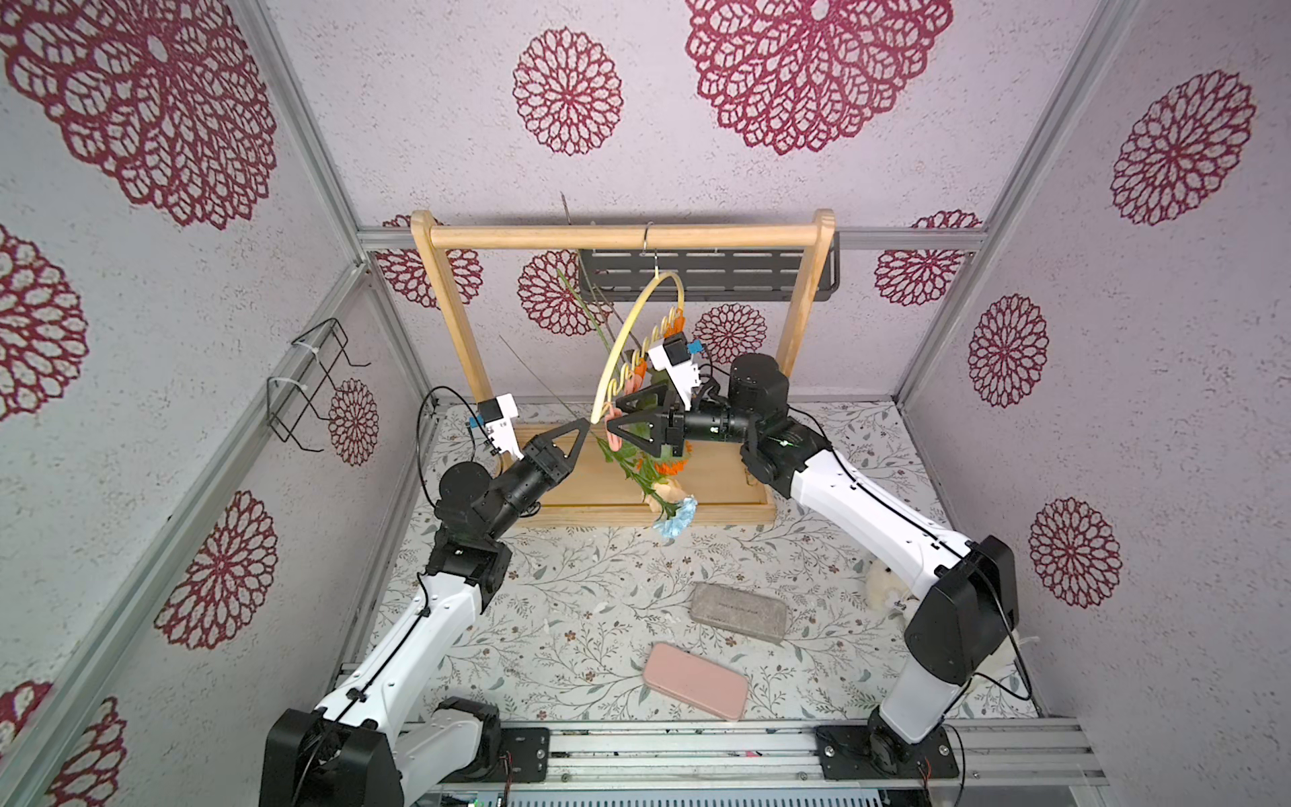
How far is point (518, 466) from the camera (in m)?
0.653
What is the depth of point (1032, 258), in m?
0.873
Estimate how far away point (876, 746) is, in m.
0.672
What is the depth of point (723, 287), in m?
0.958
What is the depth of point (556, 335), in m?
1.140
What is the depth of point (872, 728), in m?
0.689
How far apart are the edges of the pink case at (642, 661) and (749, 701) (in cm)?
17.8
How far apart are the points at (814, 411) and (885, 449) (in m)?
0.181
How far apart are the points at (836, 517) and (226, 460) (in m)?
0.764
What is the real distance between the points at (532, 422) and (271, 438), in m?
0.555
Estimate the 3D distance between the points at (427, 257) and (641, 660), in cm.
69.6
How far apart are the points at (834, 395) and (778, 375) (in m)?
0.770
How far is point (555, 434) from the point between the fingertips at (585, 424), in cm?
5.1
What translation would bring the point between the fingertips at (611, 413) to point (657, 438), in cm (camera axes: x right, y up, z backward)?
6.2, -3.5, 4.5
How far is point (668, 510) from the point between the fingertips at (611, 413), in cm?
16.7
